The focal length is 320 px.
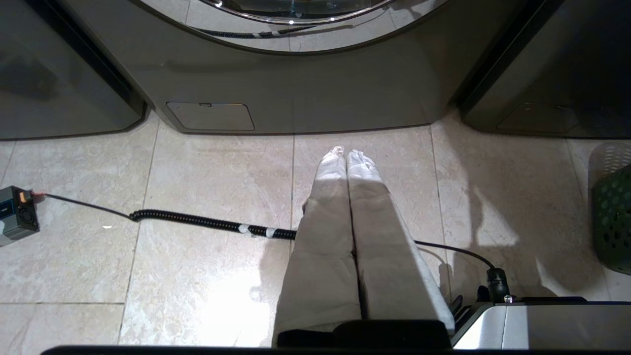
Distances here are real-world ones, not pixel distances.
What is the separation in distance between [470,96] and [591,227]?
384 mm

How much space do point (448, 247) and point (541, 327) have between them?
274 mm

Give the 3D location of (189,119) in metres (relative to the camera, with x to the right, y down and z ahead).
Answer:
(-0.267, -0.129, 0.681)

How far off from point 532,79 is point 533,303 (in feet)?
1.274

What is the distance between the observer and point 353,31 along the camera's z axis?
1.496 ft

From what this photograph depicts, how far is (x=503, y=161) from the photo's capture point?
29.53 inches

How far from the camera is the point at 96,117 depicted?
2.242 feet

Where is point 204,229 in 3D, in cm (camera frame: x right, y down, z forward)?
(-24.0, 10.6, 69.5)

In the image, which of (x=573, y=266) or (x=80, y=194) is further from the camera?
(x=80, y=194)

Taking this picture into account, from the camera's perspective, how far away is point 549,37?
49.9 centimetres

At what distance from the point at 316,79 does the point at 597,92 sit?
52.1 centimetres

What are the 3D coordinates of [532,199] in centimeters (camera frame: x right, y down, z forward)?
(48.4, 4.5, 71.9)

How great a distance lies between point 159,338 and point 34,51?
21.44 inches

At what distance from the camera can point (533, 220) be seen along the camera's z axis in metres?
0.703

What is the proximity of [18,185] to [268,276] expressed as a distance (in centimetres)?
60.6

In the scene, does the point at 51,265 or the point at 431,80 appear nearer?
the point at 431,80

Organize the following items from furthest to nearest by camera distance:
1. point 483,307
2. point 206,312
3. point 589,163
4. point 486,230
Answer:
1. point 589,163
2. point 486,230
3. point 206,312
4. point 483,307

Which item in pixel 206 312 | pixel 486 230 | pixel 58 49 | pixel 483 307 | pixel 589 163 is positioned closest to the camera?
pixel 483 307

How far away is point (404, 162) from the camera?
0.749m

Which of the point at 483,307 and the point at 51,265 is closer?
the point at 483,307

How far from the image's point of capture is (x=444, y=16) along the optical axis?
17.65 inches

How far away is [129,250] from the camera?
2.240 ft

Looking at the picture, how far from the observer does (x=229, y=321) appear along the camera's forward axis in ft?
2.084
